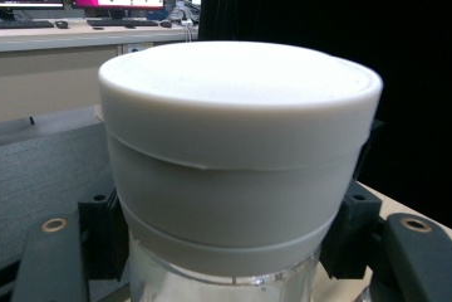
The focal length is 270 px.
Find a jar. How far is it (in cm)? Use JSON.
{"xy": [235, 151], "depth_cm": 4.5}
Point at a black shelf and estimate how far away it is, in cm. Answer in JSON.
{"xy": [8, 189], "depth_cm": 20.9}
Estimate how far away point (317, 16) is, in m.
1.107
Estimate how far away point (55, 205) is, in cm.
19.7
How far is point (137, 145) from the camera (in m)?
0.051
